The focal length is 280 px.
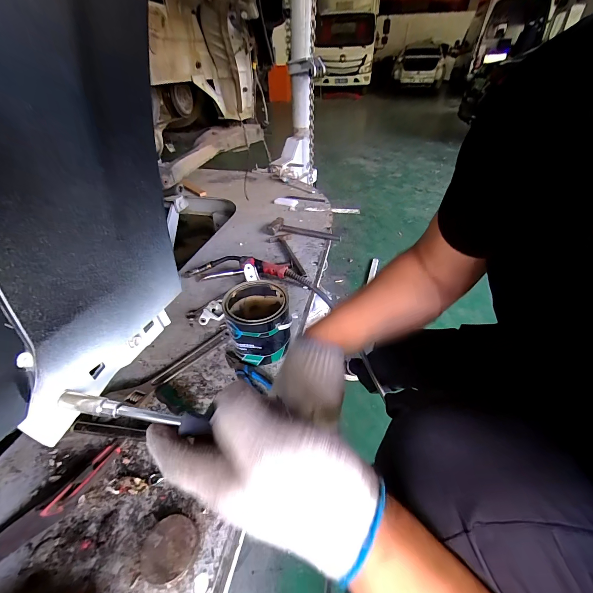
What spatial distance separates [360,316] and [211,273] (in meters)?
0.761

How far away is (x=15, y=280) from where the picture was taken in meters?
0.166

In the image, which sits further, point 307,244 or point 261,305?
point 307,244

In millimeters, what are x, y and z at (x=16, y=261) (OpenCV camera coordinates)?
(-161, -20, 163)

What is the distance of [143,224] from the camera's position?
23.6 cm

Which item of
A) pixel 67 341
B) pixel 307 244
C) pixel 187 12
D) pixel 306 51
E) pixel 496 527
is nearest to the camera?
pixel 496 527

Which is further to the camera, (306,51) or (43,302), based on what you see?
(306,51)

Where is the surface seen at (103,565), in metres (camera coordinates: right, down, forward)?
(-0.296, 0.414, 0.436)

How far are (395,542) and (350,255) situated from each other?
1.949 meters

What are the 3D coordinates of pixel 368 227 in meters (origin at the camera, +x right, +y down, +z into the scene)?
(0.586, -0.562, 2.298)

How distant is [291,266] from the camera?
1.041m

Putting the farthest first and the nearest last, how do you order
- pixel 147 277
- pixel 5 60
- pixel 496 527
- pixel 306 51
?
pixel 306 51 > pixel 147 277 > pixel 496 527 > pixel 5 60

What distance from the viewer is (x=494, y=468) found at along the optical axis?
188mm

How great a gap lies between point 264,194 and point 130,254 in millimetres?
1474

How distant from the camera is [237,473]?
159 mm

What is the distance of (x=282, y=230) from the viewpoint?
1221 mm

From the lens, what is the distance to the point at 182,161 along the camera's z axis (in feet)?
2.932

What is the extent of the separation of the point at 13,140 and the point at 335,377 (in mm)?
301

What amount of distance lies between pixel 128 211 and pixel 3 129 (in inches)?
3.20

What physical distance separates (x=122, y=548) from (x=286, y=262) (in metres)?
0.834

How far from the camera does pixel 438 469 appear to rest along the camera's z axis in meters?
0.193

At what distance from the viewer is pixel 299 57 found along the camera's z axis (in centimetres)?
187.4

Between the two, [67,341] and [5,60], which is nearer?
[5,60]
